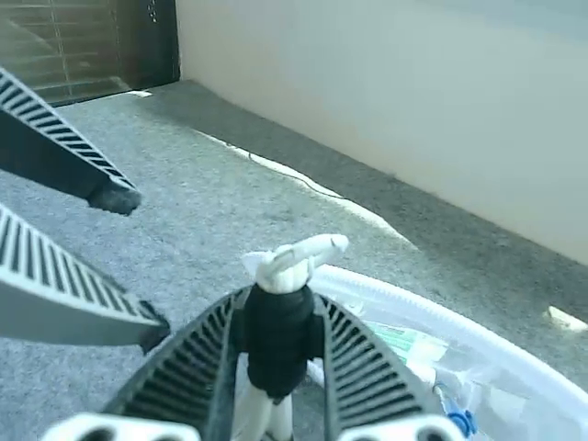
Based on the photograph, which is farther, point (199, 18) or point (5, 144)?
point (199, 18)

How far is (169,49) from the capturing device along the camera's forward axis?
0.76m

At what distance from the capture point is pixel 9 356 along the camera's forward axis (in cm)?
28.9

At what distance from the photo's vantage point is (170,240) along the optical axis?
39.8 cm

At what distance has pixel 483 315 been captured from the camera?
1.154 feet

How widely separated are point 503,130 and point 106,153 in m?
0.46

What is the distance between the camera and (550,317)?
1.174 feet

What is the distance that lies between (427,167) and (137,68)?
57.3 centimetres

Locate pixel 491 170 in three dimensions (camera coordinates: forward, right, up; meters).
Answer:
(0.455, 0.206, 0.055)

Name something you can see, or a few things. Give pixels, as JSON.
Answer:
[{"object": "pouch", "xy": [478, 367]}]

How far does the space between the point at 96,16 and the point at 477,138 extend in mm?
638

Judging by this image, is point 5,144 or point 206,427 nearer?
point 206,427

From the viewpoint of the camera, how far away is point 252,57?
24.57 inches

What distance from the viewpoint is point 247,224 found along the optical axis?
1.392ft

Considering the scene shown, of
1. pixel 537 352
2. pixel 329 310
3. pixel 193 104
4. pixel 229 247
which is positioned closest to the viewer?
pixel 329 310

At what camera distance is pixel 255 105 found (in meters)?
0.66

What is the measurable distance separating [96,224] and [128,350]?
0.525ft

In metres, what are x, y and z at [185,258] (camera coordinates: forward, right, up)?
(0.379, -0.109, -0.035)
